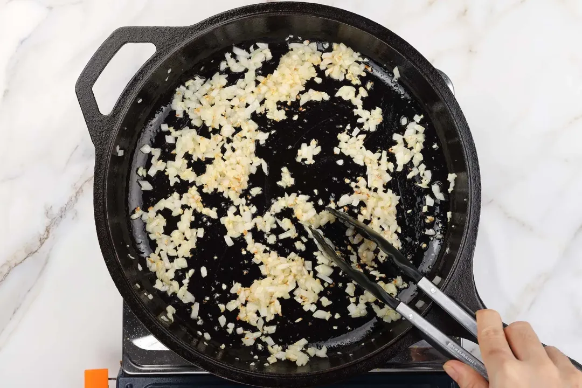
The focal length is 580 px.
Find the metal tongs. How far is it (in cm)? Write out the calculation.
Location: (400, 305)
Endpoints: (327, 209), (486, 370)
Size in pixels = √((486 − 327)² + (370 − 209)²) = 226 px
Real size ≈ 16.8 cm
Distance from the camera = focal length × real size / size in pixels = 580 × 16.8 / 226 = 43.1 cm
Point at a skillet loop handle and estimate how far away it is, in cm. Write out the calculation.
Location: (104, 58)
Endpoints: (83, 115), (157, 27)
Size in pixels = √((157 − 83)² + (115 − 27)²) = 115 px
Real size ≈ 9.2 cm
Distance from the camera = focal length × real size / size in pixels = 580 × 9.2 / 115 = 46.4 cm
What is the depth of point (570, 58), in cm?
55.4
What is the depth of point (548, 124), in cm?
55.1
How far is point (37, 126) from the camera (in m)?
0.55
